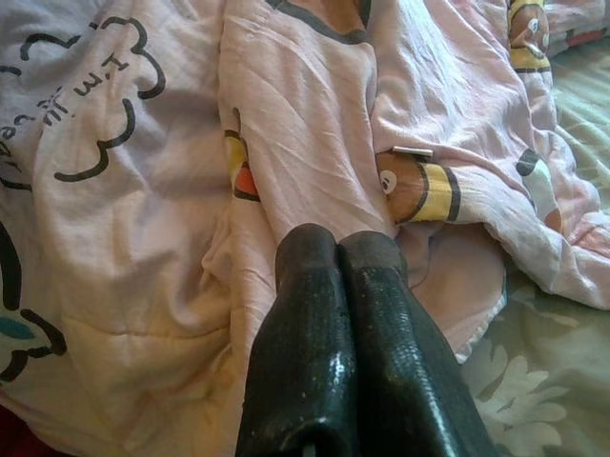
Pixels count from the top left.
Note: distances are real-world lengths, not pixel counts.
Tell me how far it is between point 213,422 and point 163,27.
Approx. 24.7 cm.
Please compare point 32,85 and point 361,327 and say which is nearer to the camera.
Point 361,327.
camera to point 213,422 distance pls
Approx. 21.8 cm.
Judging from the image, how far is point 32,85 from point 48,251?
Approx. 11.5 cm.
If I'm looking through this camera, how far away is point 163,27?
Approx. 24.5 cm.
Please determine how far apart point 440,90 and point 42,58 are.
Approx. 25.8 cm.
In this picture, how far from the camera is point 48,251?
Approx. 21.4 cm.
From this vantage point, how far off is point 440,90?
Approx. 23.0 cm.
